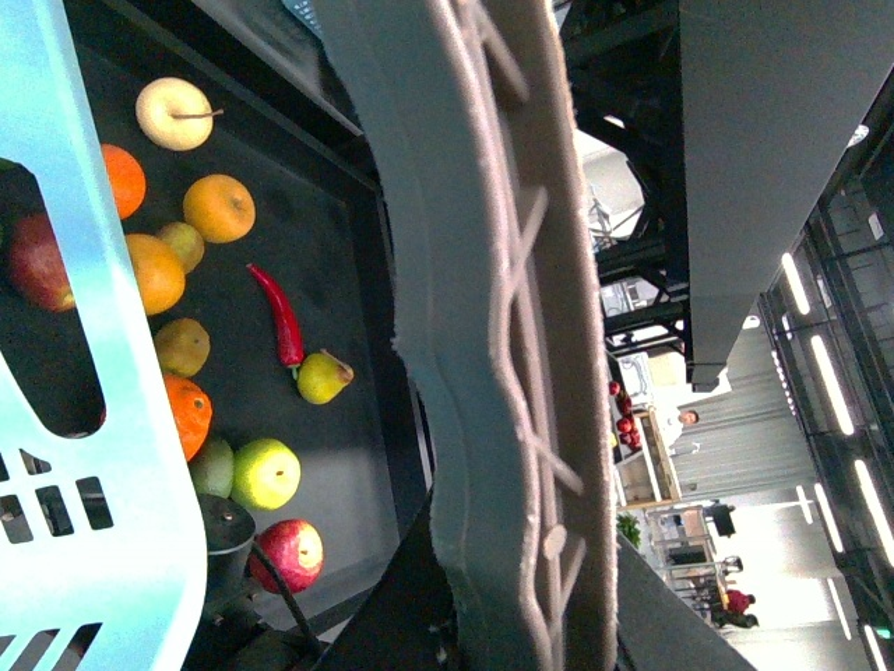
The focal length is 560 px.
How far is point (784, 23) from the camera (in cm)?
25.2
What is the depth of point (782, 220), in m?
0.496
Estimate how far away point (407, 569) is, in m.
0.070
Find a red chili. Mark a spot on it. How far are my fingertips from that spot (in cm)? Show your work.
Where the fingertips would meet: pixel (494, 458), depth ≈ 10.2 cm
Red chili: pixel (280, 319), depth ≈ 76.0 cm
Forward = object depth − fingertip depth = 76.0 − 10.2 = 65.8 cm
Right of the fingertips ≈ -23.5 cm
Down from the fingertips ≈ -5.0 cm
Distance = √(forward² + right² + down²) = √(65.8² + (-23.5)² + (-5.0)²) = 70.0 cm
